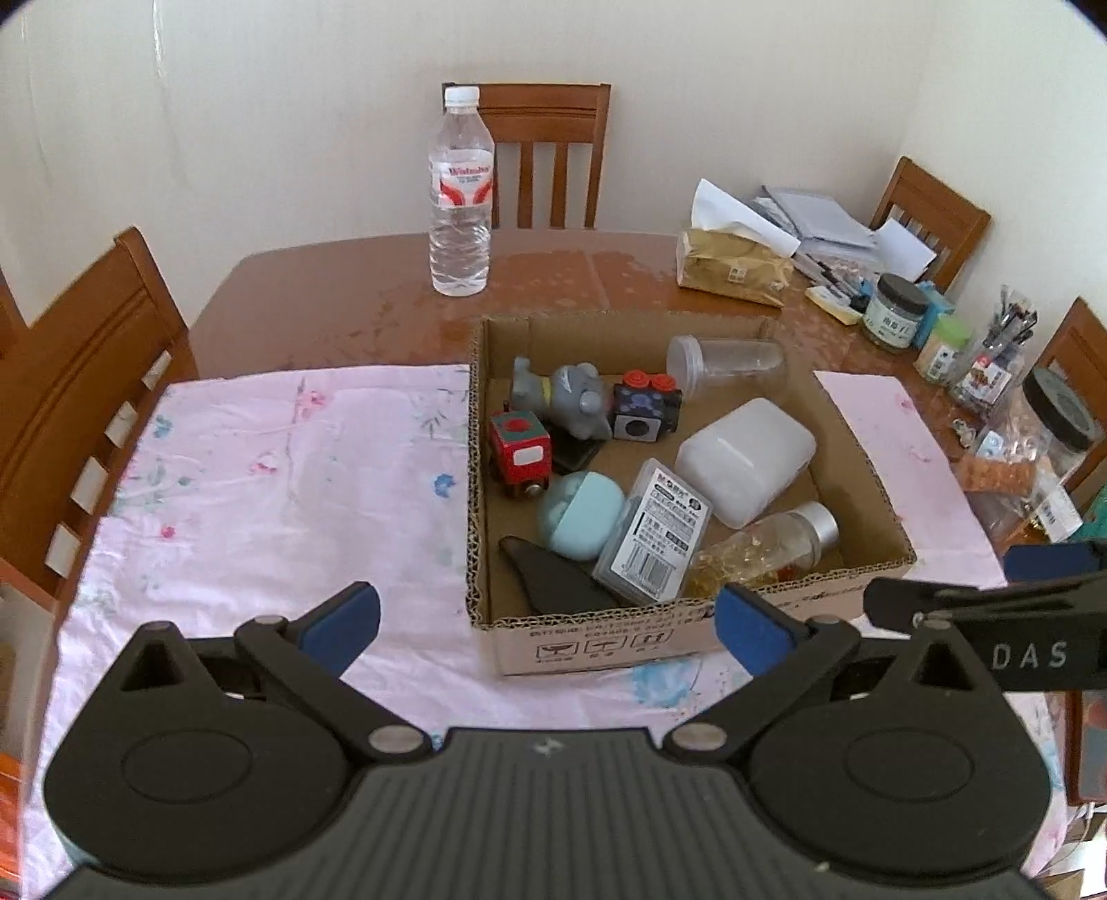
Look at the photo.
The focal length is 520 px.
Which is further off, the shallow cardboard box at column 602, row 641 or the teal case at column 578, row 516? the teal case
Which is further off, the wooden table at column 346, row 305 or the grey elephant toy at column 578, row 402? the wooden table
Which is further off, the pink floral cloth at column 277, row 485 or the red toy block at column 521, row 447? the pink floral cloth
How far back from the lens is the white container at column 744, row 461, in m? 0.302 m
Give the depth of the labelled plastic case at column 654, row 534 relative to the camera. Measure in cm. 29.4 cm
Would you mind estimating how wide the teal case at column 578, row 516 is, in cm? 4.6 cm
